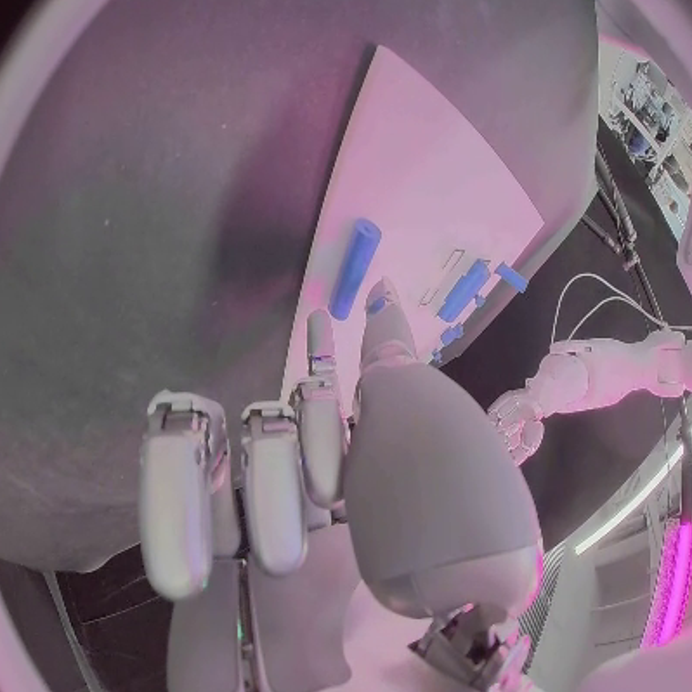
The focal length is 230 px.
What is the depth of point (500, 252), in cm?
25.8
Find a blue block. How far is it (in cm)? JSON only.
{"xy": [467, 287], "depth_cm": 20.3}
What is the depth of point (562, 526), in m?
0.920
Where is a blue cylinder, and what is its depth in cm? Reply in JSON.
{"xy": [354, 267], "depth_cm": 11.4}
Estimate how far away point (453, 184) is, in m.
0.123
